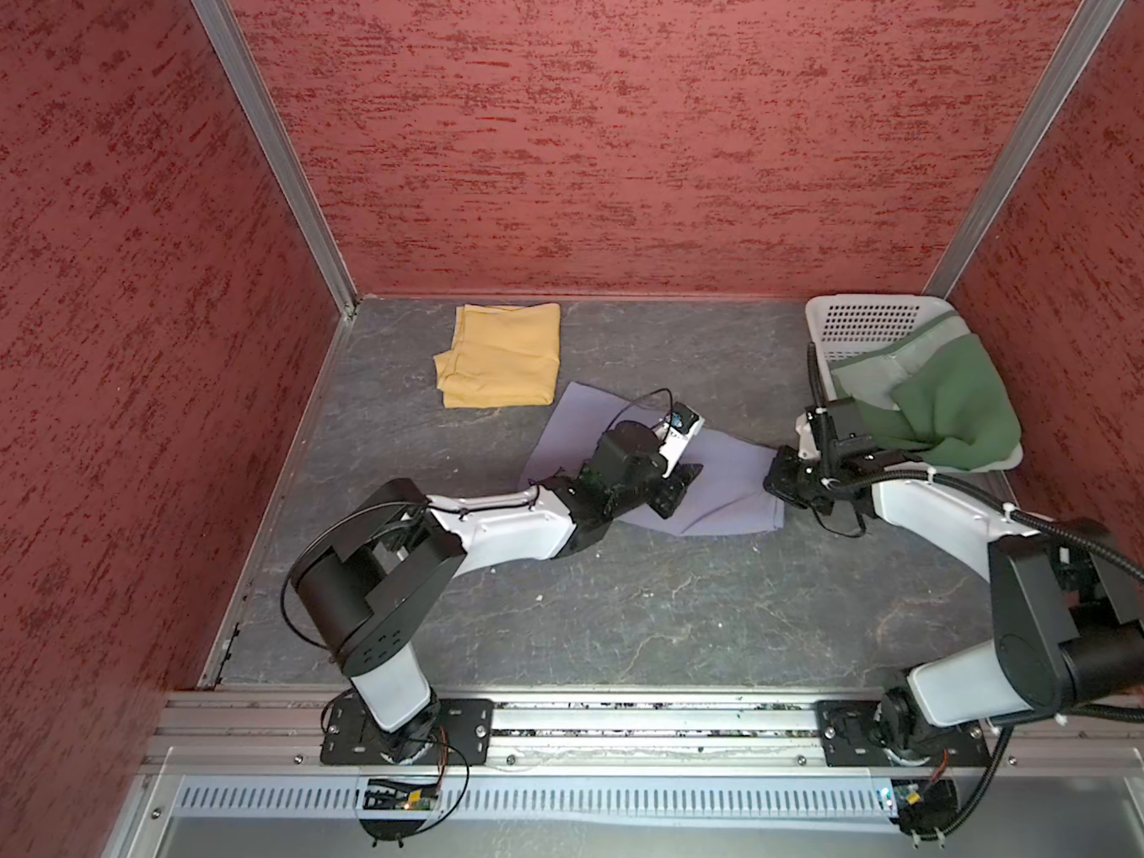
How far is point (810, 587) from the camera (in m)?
0.878
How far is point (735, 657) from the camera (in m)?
0.815
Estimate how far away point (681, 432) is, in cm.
76.8
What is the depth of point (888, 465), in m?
0.661
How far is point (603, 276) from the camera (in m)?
1.249
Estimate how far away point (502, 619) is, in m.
0.846
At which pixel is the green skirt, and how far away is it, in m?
(937, 386), 1.002 m
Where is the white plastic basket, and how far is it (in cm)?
(838, 326), 114.4 cm
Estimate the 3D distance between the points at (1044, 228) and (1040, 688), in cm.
77.9
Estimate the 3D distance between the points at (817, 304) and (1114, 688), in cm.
74.7
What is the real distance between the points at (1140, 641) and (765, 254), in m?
0.857
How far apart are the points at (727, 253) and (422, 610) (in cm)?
89.3
